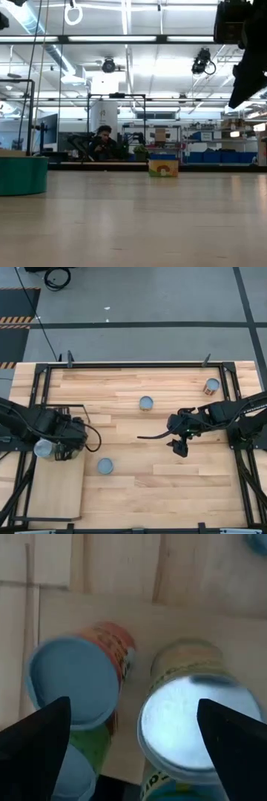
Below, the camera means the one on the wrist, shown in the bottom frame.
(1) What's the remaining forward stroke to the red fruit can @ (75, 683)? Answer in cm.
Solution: 5.1 cm
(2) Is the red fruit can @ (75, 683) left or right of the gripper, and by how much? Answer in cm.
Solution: left by 3.8 cm
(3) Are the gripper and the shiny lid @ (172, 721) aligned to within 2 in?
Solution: yes
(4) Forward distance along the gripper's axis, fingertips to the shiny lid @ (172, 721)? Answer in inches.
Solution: 0.9 in
